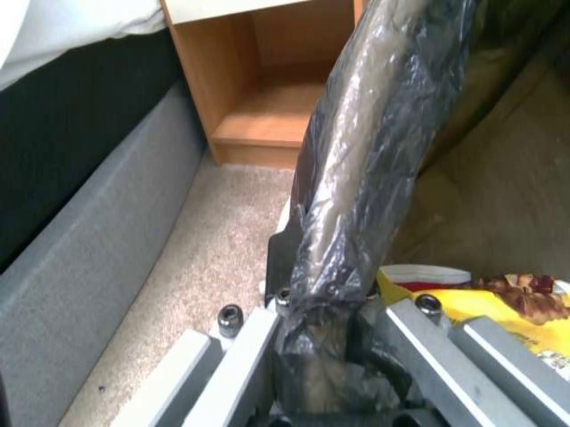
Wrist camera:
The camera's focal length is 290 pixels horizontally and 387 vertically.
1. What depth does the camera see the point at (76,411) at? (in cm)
about 50.9 centimetres
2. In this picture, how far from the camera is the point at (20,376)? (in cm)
about 43.3 centimetres
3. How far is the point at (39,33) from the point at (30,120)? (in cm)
about 9.3 centimetres
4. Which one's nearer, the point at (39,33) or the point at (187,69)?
the point at (39,33)
